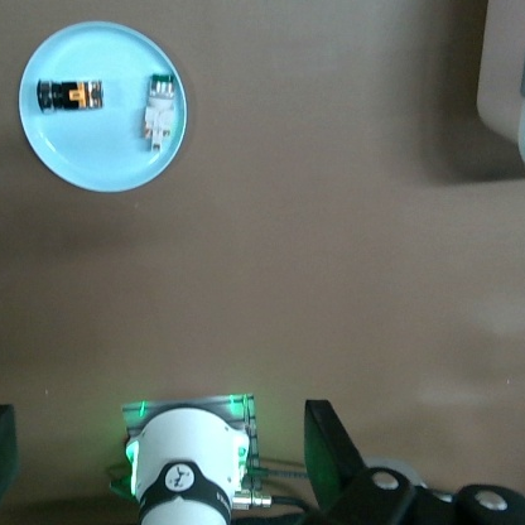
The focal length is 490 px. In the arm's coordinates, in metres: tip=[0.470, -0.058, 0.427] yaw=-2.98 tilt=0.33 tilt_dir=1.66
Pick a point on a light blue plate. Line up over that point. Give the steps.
Light blue plate: pixel (96, 149)
Spot straight below the gripper: (193, 128)
Offset right in the image ≈ -0.113 m
Offset up in the image ≈ -0.021 m
Image right, in the arm's axes = (cos(yaw), sin(yaw)) = (cos(-2.98), sin(-2.98)) = (-0.987, -0.161)
Image up, in the arm's axes = (-sin(yaw), cos(yaw)) = (0.161, -0.987)
Move = offset right * image right + offset up * image up = -0.113 * (-0.987, -0.161) + (-0.021) * (0.161, -0.987) = (0.108, 0.039) m
Goal = tip + move = (0.470, -0.058) + (0.108, 0.039) = (0.578, -0.019) m
Length of the move = sqrt(0.108^2 + 0.039^2) = 0.115 m
Lined up already (within 0.02 m)? 0.115 >= 0.02, so no
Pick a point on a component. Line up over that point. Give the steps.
Component: pixel (68, 95)
Spot straight below the gripper: (193, 128)
Offset right in the image ≈ -0.134 m
Offset up in the image ≈ 0.044 m
Image right, in the arm's axes = (cos(yaw), sin(yaw)) = (cos(-2.98), sin(-2.98)) = (-0.987, -0.161)
Image up, in the arm's axes = (-sin(yaw), cos(yaw)) = (0.161, -0.987)
Move = offset right * image right + offset up * image up = -0.134 * (-0.987, -0.161) + 0.044 * (0.161, -0.987) = (0.139, -0.022) m
Goal = tip + move = (0.470, -0.058) + (0.139, -0.022) = (0.609, -0.080) m
Length of the move = sqrt(0.139^2 + (-0.022)^2) = 0.141 m
Lined up already (within 0.02 m)? 0.141 >= 0.02, so no
